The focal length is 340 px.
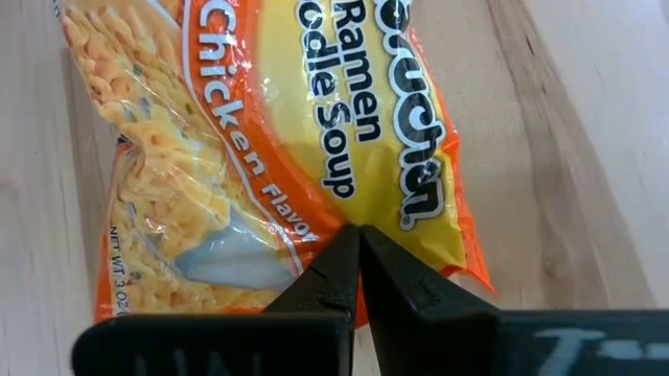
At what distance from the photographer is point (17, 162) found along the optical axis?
0.436 ft

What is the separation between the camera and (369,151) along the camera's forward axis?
0.310 feet

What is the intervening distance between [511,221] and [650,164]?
4.9 cm

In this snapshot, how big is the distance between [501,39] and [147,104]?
117 millimetres

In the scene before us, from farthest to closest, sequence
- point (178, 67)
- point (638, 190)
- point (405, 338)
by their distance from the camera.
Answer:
point (638, 190), point (178, 67), point (405, 338)

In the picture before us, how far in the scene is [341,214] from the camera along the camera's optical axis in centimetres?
10.0

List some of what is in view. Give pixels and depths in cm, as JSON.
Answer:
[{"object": "orange noodle packet", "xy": [303, 136], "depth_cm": 9.3}]

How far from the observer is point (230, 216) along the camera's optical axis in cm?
9.3

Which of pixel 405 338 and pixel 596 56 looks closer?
pixel 405 338

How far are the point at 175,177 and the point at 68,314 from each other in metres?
0.082

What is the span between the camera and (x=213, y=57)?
0.090m

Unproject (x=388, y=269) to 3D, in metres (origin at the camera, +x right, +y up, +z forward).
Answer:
(0.013, -0.018, 0.076)

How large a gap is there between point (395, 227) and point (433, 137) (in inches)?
1.08

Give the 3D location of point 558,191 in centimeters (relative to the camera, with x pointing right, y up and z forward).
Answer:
(7.6, -0.1, 11.3)

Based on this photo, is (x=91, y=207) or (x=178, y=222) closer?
(x=178, y=222)

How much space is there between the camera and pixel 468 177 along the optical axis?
116 millimetres

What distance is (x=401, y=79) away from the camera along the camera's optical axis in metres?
0.093

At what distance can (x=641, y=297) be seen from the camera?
0.351ft
